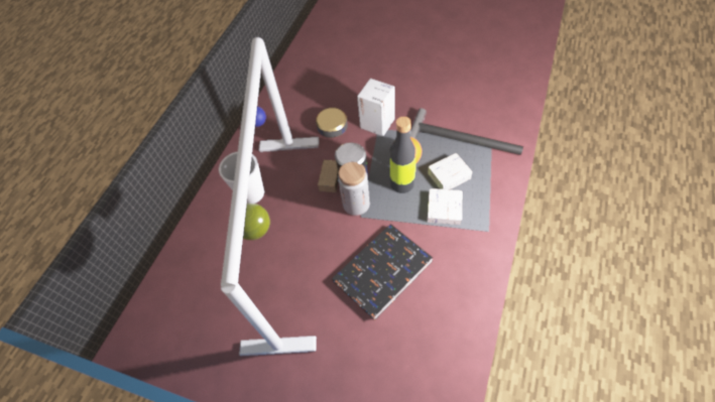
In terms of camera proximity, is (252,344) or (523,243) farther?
(523,243)

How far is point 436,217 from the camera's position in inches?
42.92

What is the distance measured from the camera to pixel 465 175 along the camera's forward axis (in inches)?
45.12

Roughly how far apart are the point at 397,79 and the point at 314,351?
0.832 meters

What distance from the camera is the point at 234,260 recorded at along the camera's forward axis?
703 millimetres

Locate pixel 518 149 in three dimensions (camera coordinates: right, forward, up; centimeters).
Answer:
(41.8, 118.3, 13.3)

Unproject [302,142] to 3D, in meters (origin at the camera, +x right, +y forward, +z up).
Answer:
(-0.151, 1.264, 0.159)

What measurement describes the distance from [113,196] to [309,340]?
0.525 meters

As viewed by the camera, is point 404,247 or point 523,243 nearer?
point 404,247

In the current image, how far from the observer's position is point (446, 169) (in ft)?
3.790

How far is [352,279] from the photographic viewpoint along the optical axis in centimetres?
102.8

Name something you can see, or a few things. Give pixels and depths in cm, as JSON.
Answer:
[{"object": "can", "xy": [332, 123], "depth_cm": 126.3}, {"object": "hammer", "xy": [460, 136], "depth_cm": 122.2}, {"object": "box", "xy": [449, 172], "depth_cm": 115.0}]

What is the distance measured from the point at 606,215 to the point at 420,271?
111.7 centimetres

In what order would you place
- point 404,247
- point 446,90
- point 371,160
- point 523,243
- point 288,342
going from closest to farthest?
1. point 288,342
2. point 404,247
3. point 371,160
4. point 446,90
5. point 523,243

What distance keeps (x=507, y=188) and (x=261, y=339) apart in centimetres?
69.0

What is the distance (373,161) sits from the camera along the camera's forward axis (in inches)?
48.21

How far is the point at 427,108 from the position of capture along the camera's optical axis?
4.319ft

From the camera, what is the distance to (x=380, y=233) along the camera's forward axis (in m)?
1.087
